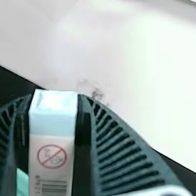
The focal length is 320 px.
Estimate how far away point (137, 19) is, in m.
0.383
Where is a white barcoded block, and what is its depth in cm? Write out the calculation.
Pixel: (52, 169)
Edge pixels: (28, 157), (73, 159)
Size in pixels = √((73 − 28)² + (159 − 157)²) = 45 px
Physical size ≈ 1.7 cm
Depth = focal length × physical size / size in pixels = 320 × 1.7 / 45 = 12.1 cm
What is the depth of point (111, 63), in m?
0.440
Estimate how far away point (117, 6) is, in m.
0.389
